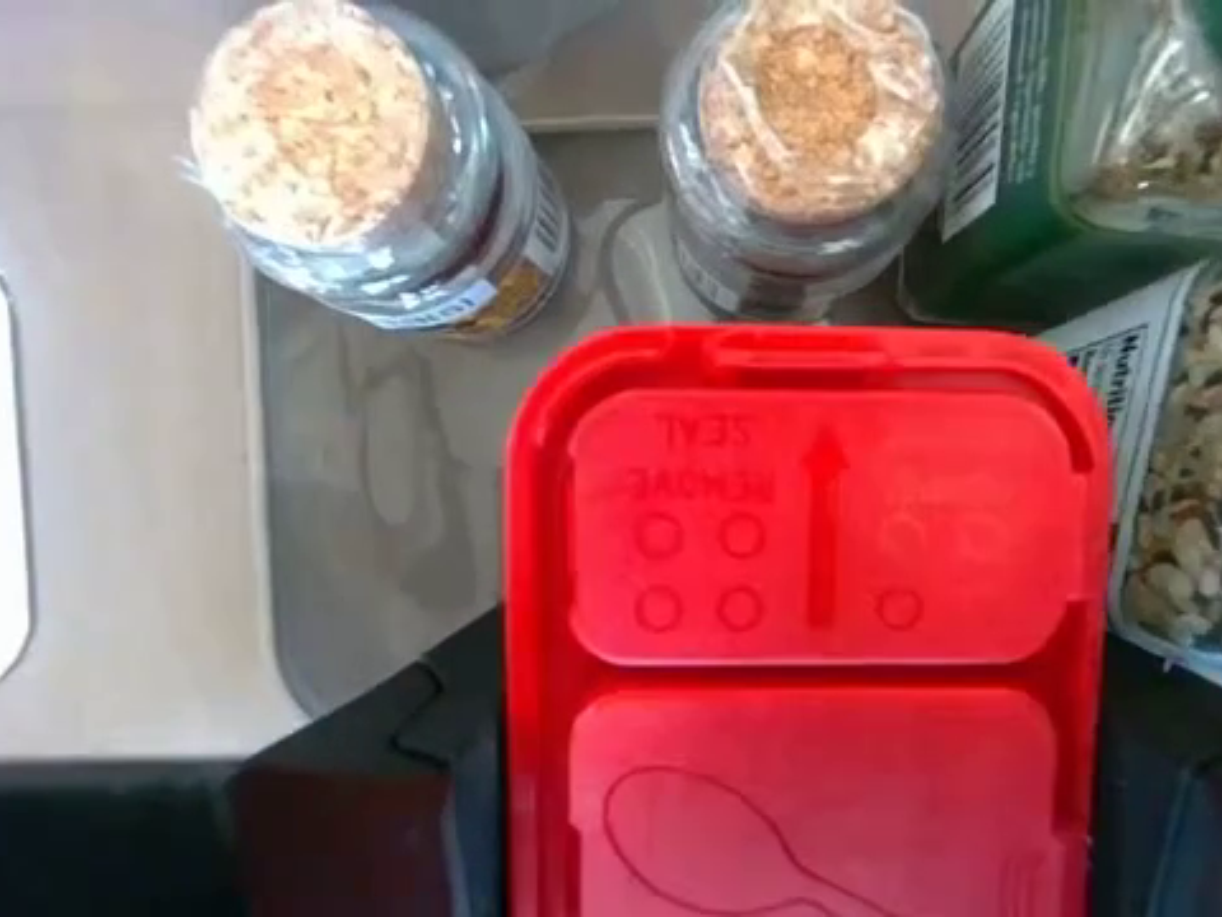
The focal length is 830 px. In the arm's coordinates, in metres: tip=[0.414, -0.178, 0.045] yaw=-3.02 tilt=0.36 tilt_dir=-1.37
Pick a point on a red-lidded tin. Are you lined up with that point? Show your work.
Red-lidded tin: at (805, 587)
Spot straight below the gripper: (774, 594)
Error right in the picture ~ -0.001 m
Error up in the picture ~ 0.008 m
Picture right, in the arm's axes = (cos(yaw), sin(yaw)) = (cos(-3.02), sin(-3.02)) = (-0.993, -0.121)
Picture up, in the arm's axes = (-sin(yaw), cos(yaw)) = (0.121, -0.993)
Move = error right * picture right + error up * picture up = -0.001 * (-0.993, -0.121) + 0.008 * (0.121, -0.993) = (0.002, -0.008) m
Target = tip + move = (0.414, -0.178) + (0.002, -0.008) = (0.416, -0.186) m
Length of the move = sqrt(0.002**2 + (-0.008)**2) = 0.008 m
Lined up (within 0.02 m)? 0.008 < 0.02, so yes
